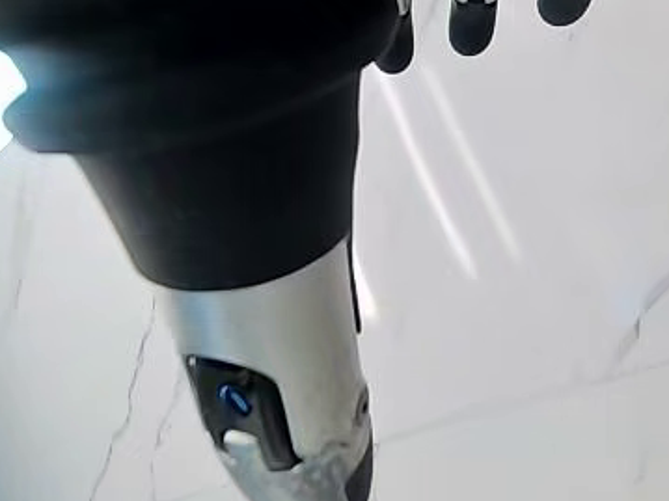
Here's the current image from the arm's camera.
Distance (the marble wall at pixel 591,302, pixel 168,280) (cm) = 68.3
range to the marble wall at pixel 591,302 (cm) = 66.7
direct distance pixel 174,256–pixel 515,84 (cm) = 70.8
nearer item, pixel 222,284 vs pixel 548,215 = pixel 222,284
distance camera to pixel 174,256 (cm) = 6.3
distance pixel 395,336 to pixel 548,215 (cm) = 26.2
